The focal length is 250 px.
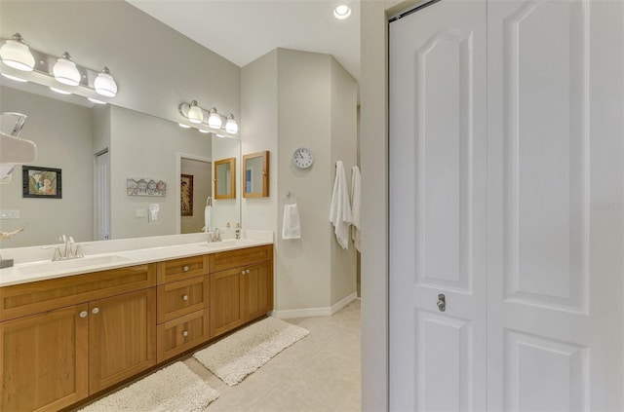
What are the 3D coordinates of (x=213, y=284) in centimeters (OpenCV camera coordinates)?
(-89, 71, 221)

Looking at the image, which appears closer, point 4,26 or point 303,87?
point 4,26

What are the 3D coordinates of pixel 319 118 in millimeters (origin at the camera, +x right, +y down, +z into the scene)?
(86, -1029, 2879)

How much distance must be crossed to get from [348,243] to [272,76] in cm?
221

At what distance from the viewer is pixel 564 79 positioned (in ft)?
2.58

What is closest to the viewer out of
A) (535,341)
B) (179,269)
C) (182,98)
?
(535,341)

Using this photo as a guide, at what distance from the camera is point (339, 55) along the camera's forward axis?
2.87 meters

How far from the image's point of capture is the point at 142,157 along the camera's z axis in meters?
2.28

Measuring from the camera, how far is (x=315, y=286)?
2.85 metres

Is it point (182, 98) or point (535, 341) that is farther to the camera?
point (182, 98)

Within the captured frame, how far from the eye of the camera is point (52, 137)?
1.77 metres

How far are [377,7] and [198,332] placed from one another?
251 centimetres

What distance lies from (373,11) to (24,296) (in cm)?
223

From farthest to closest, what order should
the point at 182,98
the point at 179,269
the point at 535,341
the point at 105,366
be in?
the point at 182,98, the point at 179,269, the point at 105,366, the point at 535,341

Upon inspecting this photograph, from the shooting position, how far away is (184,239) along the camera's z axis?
2.60 metres

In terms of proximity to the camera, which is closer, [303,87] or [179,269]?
[179,269]

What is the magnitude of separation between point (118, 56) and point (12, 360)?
223cm

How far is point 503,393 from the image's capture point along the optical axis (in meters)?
0.88

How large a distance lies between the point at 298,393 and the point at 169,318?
110cm

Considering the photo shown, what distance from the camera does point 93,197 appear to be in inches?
77.7

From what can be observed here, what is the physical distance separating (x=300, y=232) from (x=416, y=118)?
1.98 metres

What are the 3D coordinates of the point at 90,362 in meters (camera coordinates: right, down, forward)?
(-1.33, 0.94, 1.47)

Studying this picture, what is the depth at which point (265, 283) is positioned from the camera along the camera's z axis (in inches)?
107
